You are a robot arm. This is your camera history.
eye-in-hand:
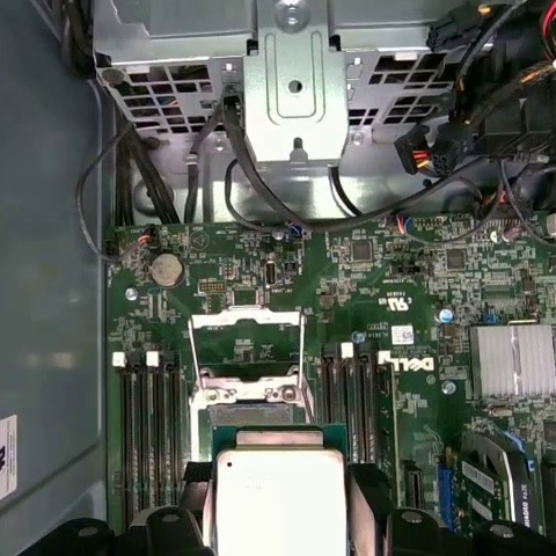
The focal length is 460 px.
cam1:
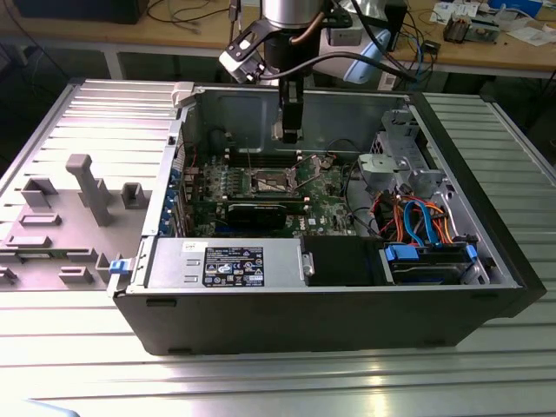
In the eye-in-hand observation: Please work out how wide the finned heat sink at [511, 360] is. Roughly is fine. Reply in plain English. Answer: It measures about 5 centimeters.
